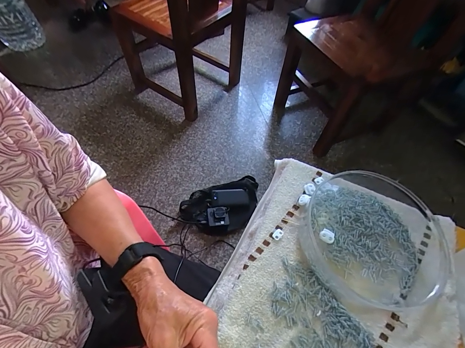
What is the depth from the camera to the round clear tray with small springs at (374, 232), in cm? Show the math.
Opposite edges: (299, 242), (447, 242)
Real size parallel to the image plane ≈ 23.3 cm
Size in the image = 447 − 299 = 148 px
Focal length ≈ 240 px
Distance = focal length × real size / size in the image = 240 × 23.3 / 148 = 37.8 cm
